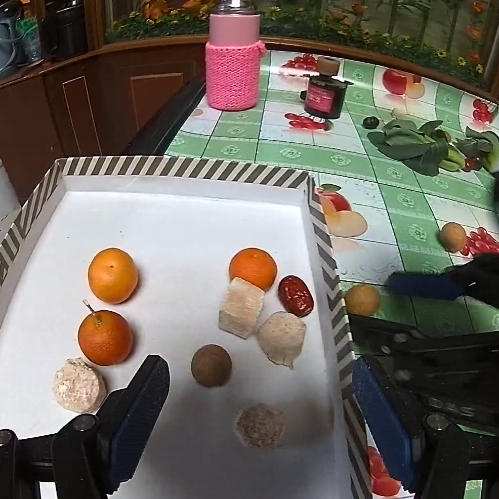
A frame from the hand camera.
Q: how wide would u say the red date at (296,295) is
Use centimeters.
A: It measures about 2.0 cm.
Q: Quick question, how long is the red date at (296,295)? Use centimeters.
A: I'd say 2.9 cm.
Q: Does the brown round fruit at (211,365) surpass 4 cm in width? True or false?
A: false
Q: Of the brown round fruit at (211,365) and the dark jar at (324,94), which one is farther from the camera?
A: It's the dark jar.
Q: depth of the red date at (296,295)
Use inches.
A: The red date at (296,295) sits about 7.7 in away.
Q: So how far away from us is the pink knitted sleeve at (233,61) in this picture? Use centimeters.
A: Depth: 33.9 cm.
